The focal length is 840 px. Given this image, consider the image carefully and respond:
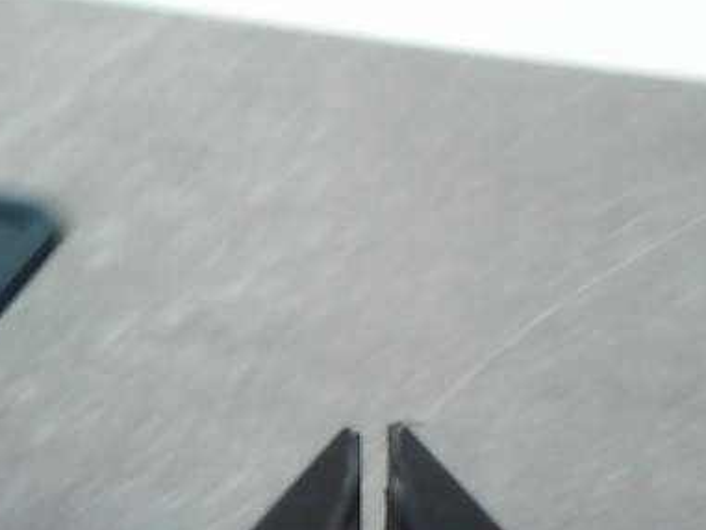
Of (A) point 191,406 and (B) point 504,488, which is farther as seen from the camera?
(A) point 191,406

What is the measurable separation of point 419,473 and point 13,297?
12.28 inches

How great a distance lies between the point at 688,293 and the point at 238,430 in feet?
0.788

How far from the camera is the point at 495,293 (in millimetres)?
408

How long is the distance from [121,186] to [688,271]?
1.012 feet

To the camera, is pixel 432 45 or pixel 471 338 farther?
pixel 432 45

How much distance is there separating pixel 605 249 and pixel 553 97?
0.208 meters

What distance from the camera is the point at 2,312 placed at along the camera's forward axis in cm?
36.8

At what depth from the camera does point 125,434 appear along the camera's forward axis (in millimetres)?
315

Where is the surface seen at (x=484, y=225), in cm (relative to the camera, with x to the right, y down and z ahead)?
(7.3, -2.2, 46.2)

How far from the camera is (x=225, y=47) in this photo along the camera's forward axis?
0.649 m

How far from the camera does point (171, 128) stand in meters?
0.527

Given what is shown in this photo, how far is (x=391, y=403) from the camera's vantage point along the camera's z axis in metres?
0.339

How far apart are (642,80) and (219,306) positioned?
43.8 cm

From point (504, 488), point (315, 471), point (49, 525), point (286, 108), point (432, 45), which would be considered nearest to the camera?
point (315, 471)

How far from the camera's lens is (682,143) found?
57.1 centimetres

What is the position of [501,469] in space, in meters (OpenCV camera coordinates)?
(0.056, 0.077, 0.315)

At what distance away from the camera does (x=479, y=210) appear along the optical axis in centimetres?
47.5

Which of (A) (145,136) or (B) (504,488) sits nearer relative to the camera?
(B) (504,488)

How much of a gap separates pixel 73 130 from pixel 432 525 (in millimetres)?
470

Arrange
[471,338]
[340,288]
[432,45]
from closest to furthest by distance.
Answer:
[471,338]
[340,288]
[432,45]

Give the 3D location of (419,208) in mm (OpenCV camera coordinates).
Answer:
(38, -32, 470)

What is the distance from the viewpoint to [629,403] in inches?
13.81
